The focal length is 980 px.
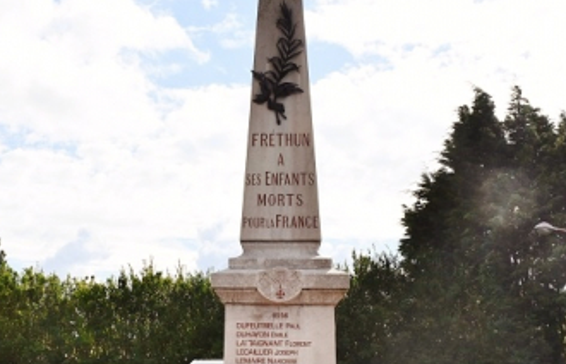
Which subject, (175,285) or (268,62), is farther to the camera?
(175,285)

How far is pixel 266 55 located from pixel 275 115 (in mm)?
512

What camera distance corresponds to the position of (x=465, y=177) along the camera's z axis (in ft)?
122

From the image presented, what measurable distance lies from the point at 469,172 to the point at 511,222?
3.90 m

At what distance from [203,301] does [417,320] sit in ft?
23.7

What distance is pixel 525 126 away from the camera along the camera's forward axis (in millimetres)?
37559

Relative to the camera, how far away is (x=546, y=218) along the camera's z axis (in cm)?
3359

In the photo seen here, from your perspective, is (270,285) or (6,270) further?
(6,270)

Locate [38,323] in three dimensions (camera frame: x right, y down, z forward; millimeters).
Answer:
(-8646, 5007, 33905)

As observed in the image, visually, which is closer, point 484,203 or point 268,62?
point 268,62

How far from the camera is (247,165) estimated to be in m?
7.73

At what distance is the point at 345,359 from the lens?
1241 inches

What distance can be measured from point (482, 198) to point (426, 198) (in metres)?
3.24

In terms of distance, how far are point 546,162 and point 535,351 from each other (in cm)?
726

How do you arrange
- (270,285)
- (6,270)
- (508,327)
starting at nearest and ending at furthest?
(270,285) < (508,327) < (6,270)

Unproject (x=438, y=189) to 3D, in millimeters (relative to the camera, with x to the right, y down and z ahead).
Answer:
(5930, 308, 38066)

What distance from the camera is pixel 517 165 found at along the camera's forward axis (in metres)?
36.1

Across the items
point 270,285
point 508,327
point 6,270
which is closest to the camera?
point 270,285

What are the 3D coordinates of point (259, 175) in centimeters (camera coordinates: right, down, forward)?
(-18, -5, 767)

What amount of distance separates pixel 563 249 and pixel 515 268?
5.83 feet

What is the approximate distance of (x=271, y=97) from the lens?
7808 millimetres

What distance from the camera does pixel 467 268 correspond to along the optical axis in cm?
3240

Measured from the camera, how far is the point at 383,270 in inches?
1319
